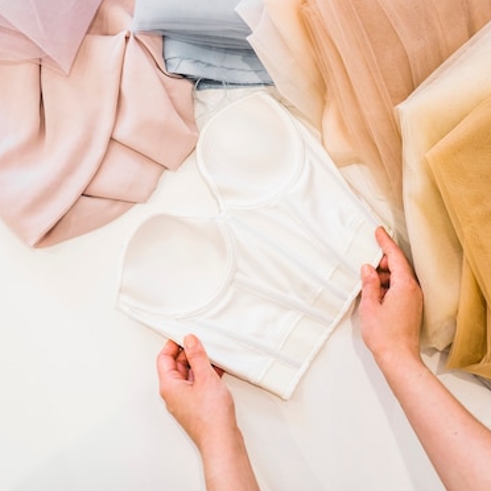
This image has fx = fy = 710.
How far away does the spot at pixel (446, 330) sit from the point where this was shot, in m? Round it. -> about 0.82 m
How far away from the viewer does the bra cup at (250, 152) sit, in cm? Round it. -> about 87 cm
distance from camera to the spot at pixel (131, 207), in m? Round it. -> about 0.89 m
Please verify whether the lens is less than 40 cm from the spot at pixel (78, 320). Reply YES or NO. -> NO
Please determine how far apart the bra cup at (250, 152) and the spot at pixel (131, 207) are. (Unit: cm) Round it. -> about 17 cm
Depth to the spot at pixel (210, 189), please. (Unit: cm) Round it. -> about 89 cm
